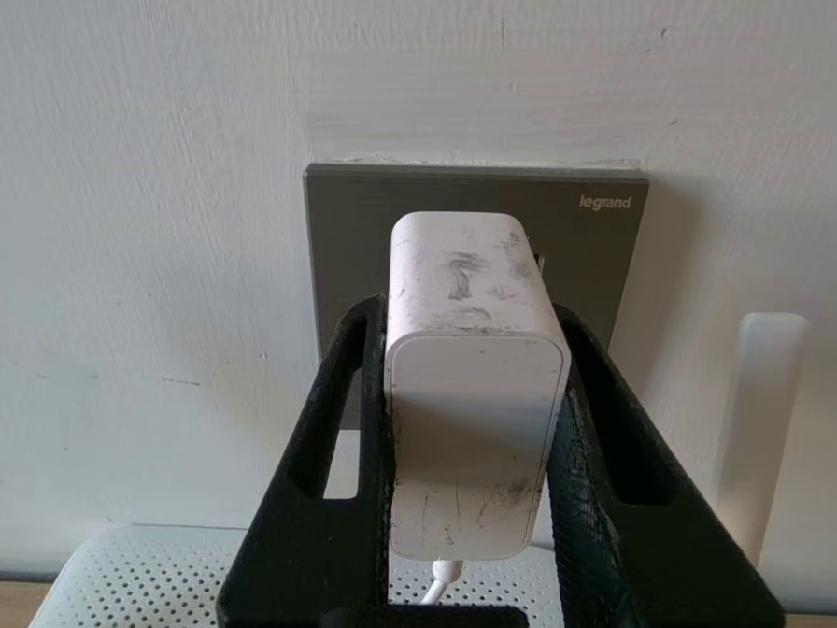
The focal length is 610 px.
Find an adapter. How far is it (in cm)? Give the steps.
Position in the image: (476, 374)
Edge pixels: (385, 385), (565, 385)
Size in the image = 565 − 385 = 180 px
Physical size ≈ 2.9 cm
Distance from the camera = focal length × physical size / size in the image = 610 × 2.9 / 180 = 9.8 cm
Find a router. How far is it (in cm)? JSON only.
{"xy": [129, 590], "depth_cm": 22.9}
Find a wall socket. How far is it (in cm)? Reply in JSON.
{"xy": [604, 243], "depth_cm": 16.6}
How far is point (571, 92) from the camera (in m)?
0.15
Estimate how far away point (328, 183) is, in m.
0.16
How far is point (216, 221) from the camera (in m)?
0.18
